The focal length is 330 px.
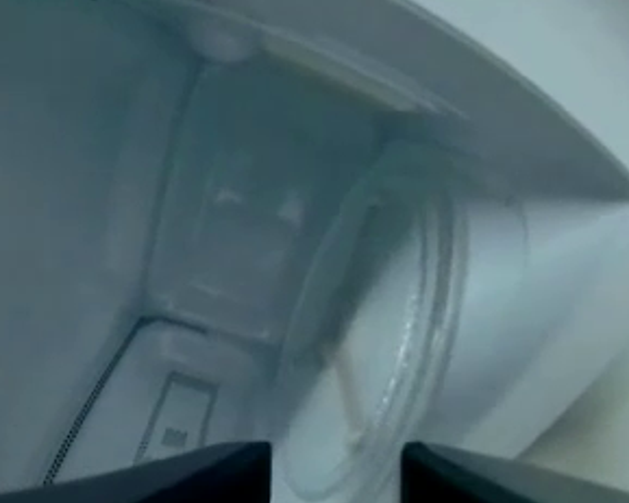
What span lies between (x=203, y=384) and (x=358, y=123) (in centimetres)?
30.5

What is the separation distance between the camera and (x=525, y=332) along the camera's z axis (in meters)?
0.08

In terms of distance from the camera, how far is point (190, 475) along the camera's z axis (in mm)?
60

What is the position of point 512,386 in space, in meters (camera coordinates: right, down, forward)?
(0.056, 0.038, 0.079)

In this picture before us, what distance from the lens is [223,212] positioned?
32.3cm

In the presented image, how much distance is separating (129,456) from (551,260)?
0.31m

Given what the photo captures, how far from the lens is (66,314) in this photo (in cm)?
19.4

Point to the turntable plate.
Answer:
(377,349)

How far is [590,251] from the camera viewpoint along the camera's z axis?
0.06 metres

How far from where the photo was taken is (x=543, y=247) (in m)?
0.08

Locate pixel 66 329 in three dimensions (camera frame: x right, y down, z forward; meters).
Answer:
(-0.173, 0.051, 0.196)

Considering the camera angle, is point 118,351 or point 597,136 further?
point 118,351

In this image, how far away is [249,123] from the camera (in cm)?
29.0

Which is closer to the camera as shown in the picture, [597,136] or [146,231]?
[597,136]

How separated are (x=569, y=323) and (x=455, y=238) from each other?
2.27 inches

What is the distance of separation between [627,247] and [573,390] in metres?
0.05

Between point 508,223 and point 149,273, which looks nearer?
point 508,223

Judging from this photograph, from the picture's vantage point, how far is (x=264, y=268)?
13.82 inches
